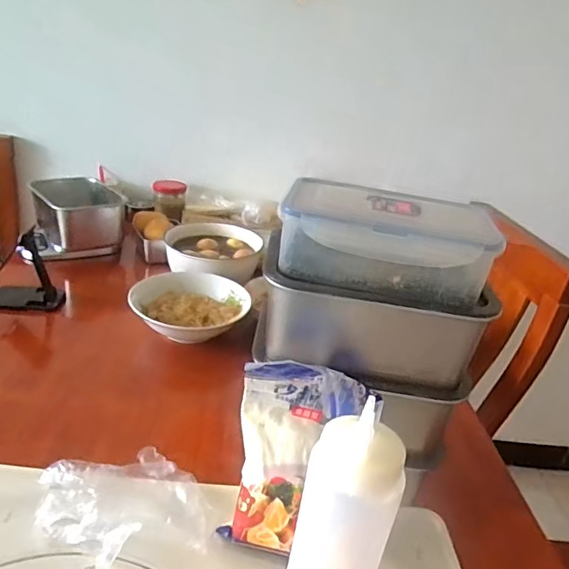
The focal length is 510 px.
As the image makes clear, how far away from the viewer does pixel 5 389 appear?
0.67 meters

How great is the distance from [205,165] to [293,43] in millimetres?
438

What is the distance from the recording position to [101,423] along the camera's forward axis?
2.053ft

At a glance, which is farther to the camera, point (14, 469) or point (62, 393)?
point (62, 393)

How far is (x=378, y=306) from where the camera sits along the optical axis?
1.581ft

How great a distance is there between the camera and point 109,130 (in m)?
1.50

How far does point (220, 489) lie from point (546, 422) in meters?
1.70

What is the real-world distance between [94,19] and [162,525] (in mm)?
1451

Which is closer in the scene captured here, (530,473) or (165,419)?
(165,419)

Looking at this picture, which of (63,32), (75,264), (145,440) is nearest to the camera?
(145,440)

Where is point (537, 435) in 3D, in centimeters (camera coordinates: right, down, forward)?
(91.5, 54.8, 186.7)

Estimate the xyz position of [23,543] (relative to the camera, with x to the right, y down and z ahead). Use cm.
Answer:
(-25.2, 25.1, 47.0)

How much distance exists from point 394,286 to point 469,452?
30.0 cm

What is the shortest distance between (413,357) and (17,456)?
466 millimetres

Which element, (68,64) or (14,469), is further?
(68,64)

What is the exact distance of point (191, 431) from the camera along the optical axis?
635mm

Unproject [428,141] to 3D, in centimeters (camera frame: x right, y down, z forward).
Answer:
(45.9, -45.4, 168.6)

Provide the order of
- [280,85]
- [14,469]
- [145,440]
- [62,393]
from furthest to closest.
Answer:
1. [280,85]
2. [62,393]
3. [145,440]
4. [14,469]

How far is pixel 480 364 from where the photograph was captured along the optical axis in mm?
1048

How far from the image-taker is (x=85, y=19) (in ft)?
4.73

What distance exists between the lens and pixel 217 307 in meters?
0.85

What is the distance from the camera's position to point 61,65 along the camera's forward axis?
141.1cm

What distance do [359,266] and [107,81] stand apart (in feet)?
4.25
